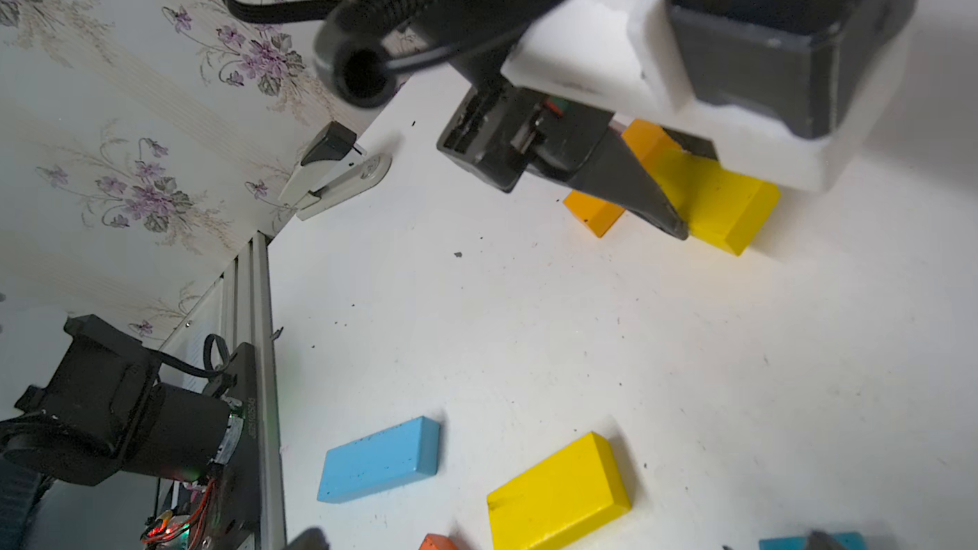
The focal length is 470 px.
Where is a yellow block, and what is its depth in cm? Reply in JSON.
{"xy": [566, 496], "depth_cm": 19.4}
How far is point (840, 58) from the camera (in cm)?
7.2
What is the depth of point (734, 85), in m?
0.090
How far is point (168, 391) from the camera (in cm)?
35.7
